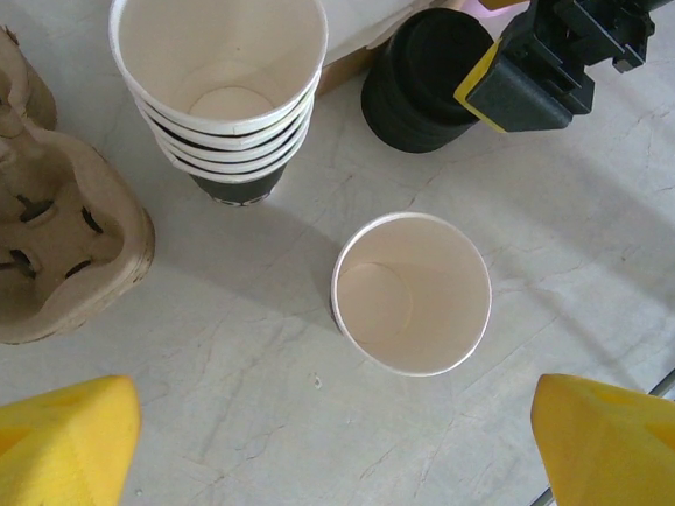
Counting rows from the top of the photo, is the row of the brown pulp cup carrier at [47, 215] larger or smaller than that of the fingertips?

smaller

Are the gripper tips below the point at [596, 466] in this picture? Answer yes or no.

no

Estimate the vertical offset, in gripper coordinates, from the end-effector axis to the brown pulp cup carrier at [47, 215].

down 4.7 cm

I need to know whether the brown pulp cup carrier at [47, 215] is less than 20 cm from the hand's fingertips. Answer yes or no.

no

